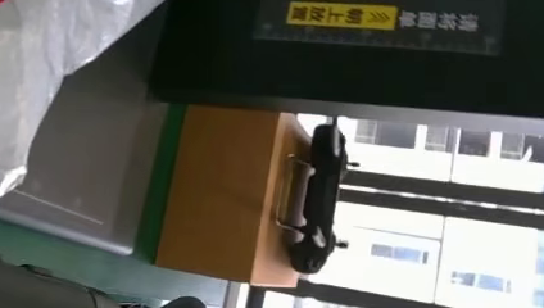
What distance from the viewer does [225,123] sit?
0.653 m

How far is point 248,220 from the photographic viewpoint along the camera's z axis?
2.038 feet

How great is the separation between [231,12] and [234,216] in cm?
22.9

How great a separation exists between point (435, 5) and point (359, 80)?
0.086 meters

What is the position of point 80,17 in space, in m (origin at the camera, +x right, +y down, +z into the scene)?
(-0.103, -0.073, 0.301)

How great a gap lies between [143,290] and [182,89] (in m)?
0.248

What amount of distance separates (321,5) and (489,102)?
165 millimetres

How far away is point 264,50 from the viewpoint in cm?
49.3

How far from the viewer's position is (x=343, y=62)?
1.533ft

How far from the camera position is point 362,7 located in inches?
18.81

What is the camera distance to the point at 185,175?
65.3 centimetres

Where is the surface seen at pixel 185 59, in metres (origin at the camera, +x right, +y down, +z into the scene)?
(-0.079, -0.086, 0.515)

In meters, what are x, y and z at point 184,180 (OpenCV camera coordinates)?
(-0.103, 0.032, 0.652)

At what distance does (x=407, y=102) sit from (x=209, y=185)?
28.0cm

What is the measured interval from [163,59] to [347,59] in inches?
6.80

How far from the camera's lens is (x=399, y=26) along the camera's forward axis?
18.21 inches

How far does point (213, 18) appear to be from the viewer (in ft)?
1.699

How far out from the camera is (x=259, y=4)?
508 mm
